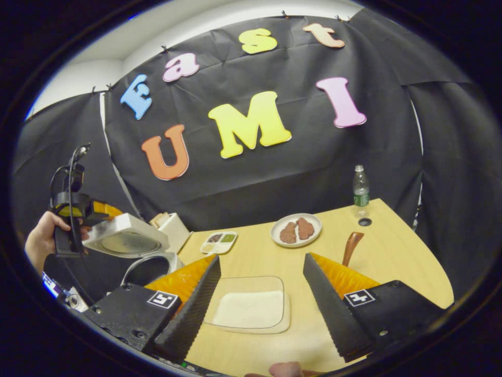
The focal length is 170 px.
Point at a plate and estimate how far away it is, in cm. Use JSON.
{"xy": [292, 218], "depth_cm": 70.4}
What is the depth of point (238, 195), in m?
0.84
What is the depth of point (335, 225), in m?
0.58
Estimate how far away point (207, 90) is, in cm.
70.5
